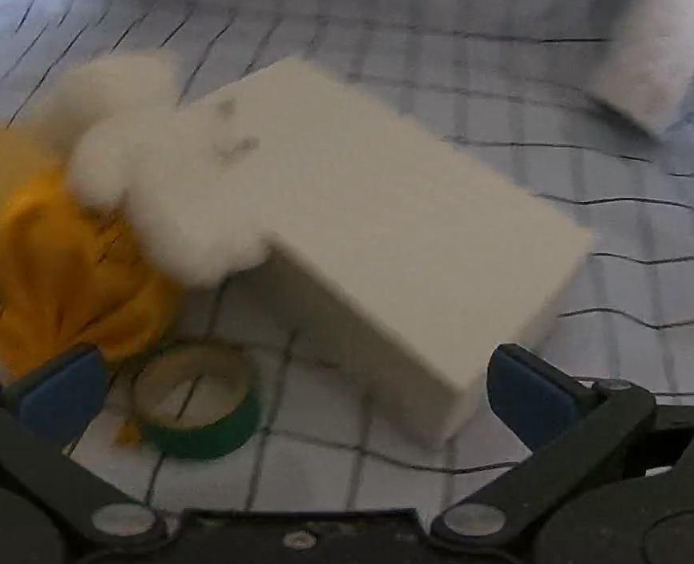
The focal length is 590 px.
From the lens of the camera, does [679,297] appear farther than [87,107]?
Yes

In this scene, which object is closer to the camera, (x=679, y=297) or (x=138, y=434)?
(x=138, y=434)

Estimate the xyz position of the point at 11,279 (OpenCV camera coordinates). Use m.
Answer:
(-0.117, 0.002, 0.187)

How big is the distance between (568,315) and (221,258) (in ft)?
0.49

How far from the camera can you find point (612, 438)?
74 millimetres

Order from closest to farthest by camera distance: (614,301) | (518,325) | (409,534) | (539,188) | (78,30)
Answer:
(409,534)
(518,325)
(614,301)
(539,188)
(78,30)

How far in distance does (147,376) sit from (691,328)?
0.24 m

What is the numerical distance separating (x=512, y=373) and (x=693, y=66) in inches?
11.00

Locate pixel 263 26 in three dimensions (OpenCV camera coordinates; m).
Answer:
(-0.059, -0.183, 0.401)

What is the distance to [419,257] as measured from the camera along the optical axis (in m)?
0.21

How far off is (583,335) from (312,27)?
288 millimetres

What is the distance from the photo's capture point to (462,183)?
0.759ft

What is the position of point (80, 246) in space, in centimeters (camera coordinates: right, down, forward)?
(-9.0, -1.0, 19.0)

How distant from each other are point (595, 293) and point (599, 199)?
0.07 meters

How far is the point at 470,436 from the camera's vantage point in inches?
8.48

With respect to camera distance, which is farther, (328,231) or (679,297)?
(679,297)

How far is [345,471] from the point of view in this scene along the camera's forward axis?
205 millimetres

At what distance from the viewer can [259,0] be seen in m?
0.40

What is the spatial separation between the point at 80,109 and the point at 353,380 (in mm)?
142

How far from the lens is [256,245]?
0.686 feet

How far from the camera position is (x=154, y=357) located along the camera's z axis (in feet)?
0.72

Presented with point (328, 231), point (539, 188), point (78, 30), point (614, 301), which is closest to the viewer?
point (328, 231)

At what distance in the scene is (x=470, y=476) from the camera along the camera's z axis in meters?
0.21
